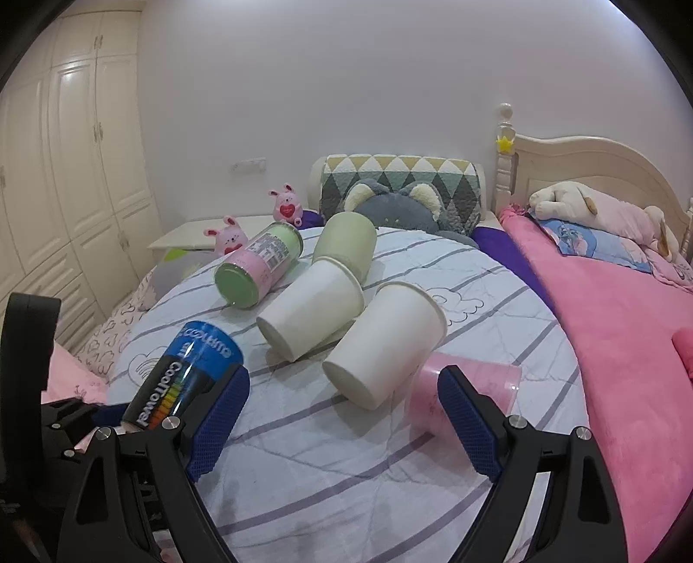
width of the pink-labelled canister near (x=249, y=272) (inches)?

Maybe 2.4 inches.

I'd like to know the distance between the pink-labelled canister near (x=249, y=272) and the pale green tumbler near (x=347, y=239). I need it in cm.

Around 12.1 centimeters, point to point.

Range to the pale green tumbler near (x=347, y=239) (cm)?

About 31.5 centimeters.

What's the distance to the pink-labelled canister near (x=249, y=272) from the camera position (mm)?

Somewhere near 280 millimeters.

